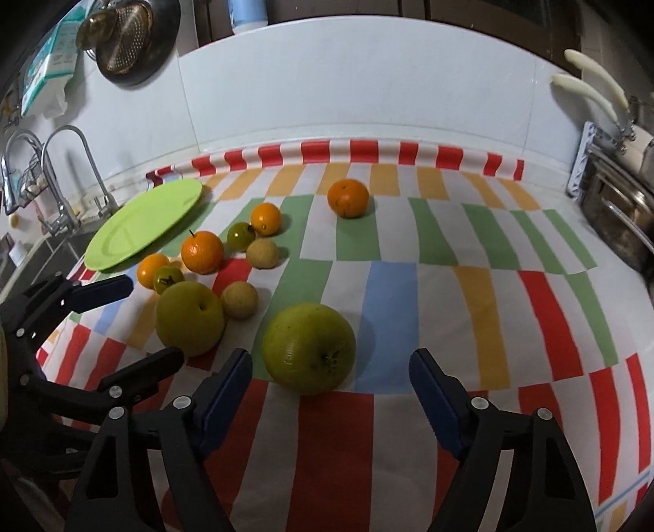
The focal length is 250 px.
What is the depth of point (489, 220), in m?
0.244
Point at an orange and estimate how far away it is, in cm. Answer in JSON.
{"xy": [203, 250], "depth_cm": 19.5}
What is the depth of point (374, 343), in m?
0.156
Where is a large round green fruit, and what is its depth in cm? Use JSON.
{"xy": [310, 342], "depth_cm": 11.3}
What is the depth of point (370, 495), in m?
0.093
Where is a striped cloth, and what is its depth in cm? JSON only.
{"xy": [457, 264], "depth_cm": 19.8}
